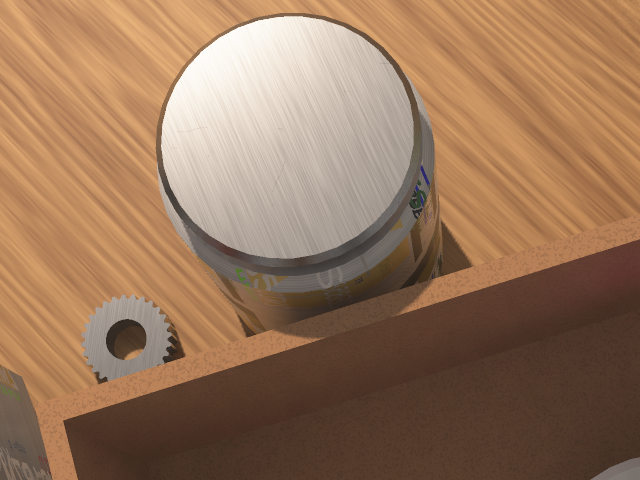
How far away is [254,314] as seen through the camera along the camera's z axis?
49.4 centimetres

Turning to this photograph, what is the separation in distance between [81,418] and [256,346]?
0.183 feet

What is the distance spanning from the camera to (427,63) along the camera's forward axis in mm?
584

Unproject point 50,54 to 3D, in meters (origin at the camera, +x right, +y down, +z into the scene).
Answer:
(-0.106, -0.073, 0.600)

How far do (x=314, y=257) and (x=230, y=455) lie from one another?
151 millimetres

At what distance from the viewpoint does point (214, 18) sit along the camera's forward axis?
59.7 centimetres

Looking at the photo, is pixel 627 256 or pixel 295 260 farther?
pixel 627 256

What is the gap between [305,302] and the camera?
1.489 feet

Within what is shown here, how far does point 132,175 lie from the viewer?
1.917ft

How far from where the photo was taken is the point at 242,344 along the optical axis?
44.1 cm

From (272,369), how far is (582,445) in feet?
0.453

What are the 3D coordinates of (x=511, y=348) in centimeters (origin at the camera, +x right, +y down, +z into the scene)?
(6.9, 3.9, 54.8)

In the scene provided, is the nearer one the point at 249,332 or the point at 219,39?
the point at 219,39

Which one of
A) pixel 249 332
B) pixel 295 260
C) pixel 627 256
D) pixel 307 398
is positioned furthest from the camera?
pixel 249 332

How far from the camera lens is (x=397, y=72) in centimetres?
43.3

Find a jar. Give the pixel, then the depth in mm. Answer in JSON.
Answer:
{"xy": [300, 169], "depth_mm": 429}

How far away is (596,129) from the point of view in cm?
57.1

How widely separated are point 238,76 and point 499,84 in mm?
169
